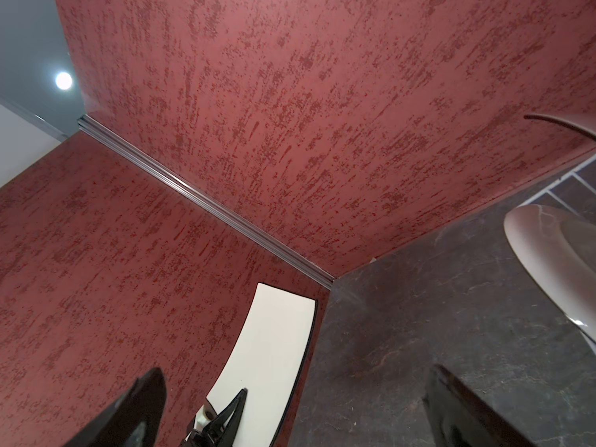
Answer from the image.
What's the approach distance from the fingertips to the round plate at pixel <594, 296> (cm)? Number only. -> 7.9
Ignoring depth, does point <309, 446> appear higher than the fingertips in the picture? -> no
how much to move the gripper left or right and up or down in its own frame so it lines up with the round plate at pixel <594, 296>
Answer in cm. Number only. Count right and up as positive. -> [20.6, -3.0]
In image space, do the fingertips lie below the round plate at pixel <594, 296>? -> yes
